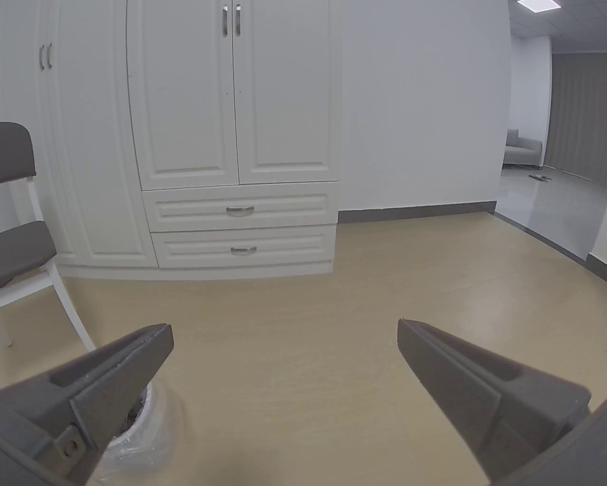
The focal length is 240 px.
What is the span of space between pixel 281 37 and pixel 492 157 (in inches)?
74.54

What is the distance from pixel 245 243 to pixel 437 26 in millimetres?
1803

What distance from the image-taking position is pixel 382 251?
4.401 ft

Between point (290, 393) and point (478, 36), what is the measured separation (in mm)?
2328

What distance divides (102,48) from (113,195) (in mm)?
586

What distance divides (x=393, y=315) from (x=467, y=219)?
1.312m

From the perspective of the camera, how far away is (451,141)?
4.989ft

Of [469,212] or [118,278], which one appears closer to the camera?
[118,278]

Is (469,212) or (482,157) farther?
(469,212)

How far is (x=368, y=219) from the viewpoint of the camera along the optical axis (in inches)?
66.80

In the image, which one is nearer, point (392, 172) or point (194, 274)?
point (194, 274)

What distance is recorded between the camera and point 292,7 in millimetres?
609

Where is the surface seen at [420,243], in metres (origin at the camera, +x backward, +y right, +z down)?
(-1.432, 0.710, 0.016)

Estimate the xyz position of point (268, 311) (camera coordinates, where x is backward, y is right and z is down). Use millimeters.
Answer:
(-941, -131, 267)

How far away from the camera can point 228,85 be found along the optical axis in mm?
713

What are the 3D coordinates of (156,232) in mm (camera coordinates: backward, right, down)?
(-921, -611, -31)

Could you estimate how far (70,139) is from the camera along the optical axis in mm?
663

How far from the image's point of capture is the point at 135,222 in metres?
0.885

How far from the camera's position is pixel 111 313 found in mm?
831

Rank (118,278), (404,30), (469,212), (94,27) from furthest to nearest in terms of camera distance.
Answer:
(469,212) > (404,30) > (118,278) > (94,27)

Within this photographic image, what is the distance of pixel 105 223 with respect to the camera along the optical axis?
0.861 meters

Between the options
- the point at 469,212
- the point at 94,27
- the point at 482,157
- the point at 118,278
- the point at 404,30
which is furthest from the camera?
the point at 469,212

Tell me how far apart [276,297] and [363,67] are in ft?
4.441
